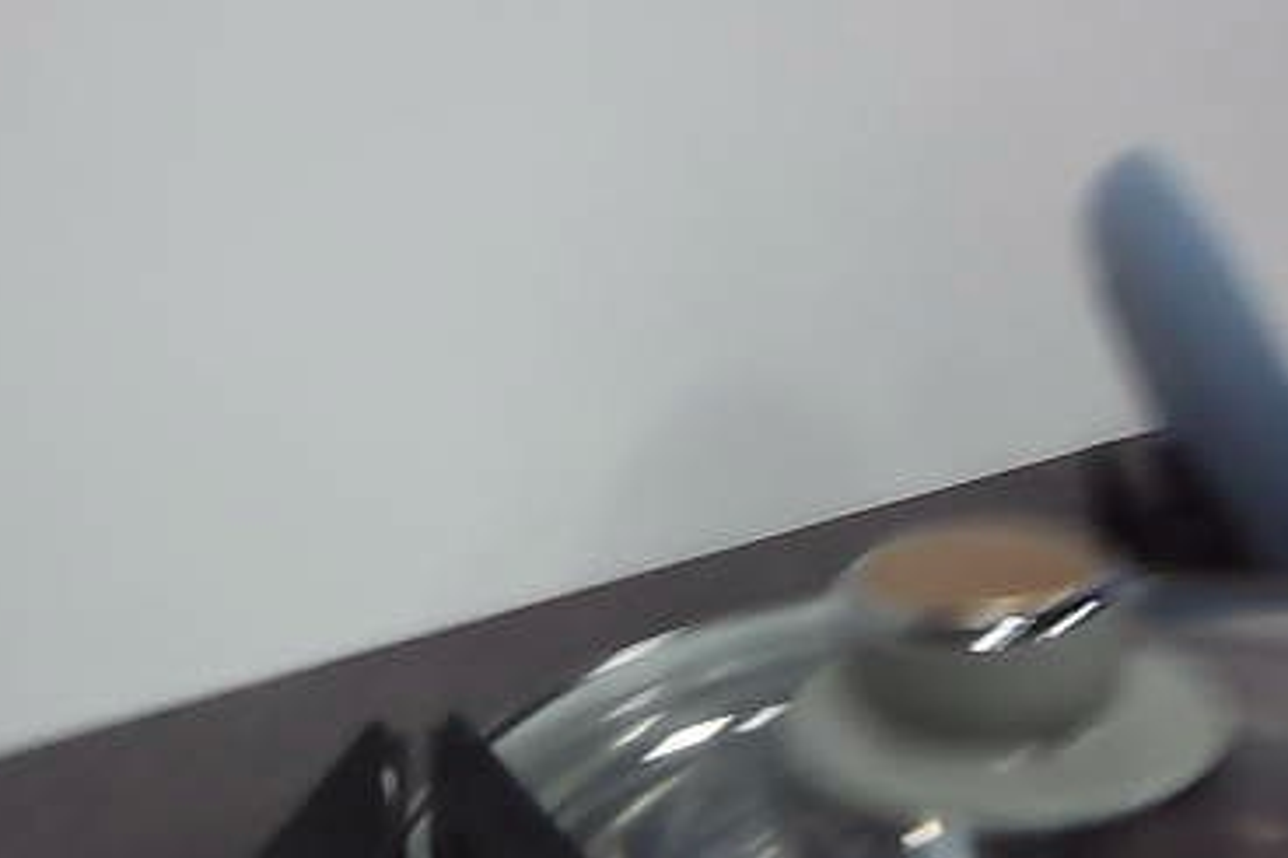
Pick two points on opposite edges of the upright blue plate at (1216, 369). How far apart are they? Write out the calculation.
Actual size ≈ 4.8 cm
Edge pixels: (1154, 425), (1285, 350)
Apparent size = √((1285 − 1154)² + (425 − 350)²) = 151 px
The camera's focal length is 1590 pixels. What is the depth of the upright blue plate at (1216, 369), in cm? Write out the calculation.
Distance from the camera = focal length × actual size ÷ apparent size = 1590 × 4.8 ÷ 151 = 50.5 cm
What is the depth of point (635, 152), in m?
0.790
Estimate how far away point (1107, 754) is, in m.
0.256
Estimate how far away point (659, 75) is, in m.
0.786
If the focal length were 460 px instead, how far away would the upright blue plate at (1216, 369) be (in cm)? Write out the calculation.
Distance from the camera = focal length × actual size ÷ apparent size = 460 × 4.8 ÷ 151 = 14.6 cm
